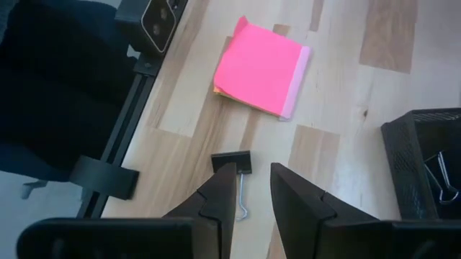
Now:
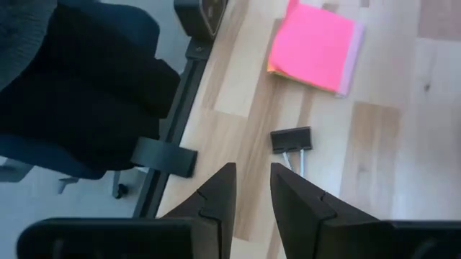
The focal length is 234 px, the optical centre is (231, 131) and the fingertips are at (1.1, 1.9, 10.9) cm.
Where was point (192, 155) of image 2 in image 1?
[133, 176]
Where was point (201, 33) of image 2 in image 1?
[149, 50]
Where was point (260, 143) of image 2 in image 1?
[202, 165]
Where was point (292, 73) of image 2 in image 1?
[236, 96]
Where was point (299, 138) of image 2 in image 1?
[240, 161]
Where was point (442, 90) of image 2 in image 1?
[379, 117]
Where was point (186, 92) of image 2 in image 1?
[131, 111]
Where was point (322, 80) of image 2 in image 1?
[266, 104]
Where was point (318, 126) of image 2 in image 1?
[259, 150]
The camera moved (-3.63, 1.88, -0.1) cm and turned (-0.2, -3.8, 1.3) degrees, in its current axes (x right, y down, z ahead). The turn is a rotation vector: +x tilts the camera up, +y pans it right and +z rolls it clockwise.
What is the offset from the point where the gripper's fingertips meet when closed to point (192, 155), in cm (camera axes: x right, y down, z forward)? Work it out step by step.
In image 1: (133, 176)
Lens distortion: small
Without the rotation = (133, 176) rotated by (0.2, 3.8, -1.3) degrees = (152, 176)
Disparity in x = 152 - 192 = -40 px
Pixels from centre = 152 - 231 = -79 px
Depth = (focal length * move right - pixels from centre * move ahead) / disparity = (234 * (-3.63) - (-79) * (-0.1)) / (-40) = (-849.42 - 7.9) / (-40) = -857.32 / (-40) = 21.4 cm
Right of the camera = (x - centre x) * depth / focal length = (192 - 231) * 21.4 / 234 = -3.6 cm
Down from the camera = (y - centre y) * depth / focal length = (155 - 131) * 21.4 / 234 = 2.2 cm
Offset = (right, down, depth) - fingertips = (-3.6, 2.2, 21.4) - (1.1, 1.9, 10.9) = (-4.7, 0.3, 10.5) cm
Between the fingers? no
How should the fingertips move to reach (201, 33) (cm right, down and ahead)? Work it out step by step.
In image 1: (149, 50)
Lens distortion: small
Without the rotation = (149, 50) rotated by (0.2, 3.8, -1.3) degrees = (164, 52)
Disparity in x = 164 - 201 = -37 px
Pixels from centre = 164 - 231 = -67 px
Depth = (focal length * move right - pixels from centre * move ahead) / disparity = (234 * (-3.63) - (-67) * (-0.1)) / (-37) = (-849.42 - 6.7) / (-37) = -856.12 / (-37) = 23.1 cm
Right of the camera = (x - centre x) * depth / focal length = (201 - 231) * 23.1 / 234 = -3.0 cm
Down from the camera = (y - centre y) * depth / focal length = (33 - 131) * 23.1 / 234 = -9.7 cm
Offset = (right, down, depth) - fingertips = (-3.0, -9.7, 23.1) - (1.1, 1.9, 10.9) = (-4.1, -11.6, 12.2) cm
Between the fingers? no
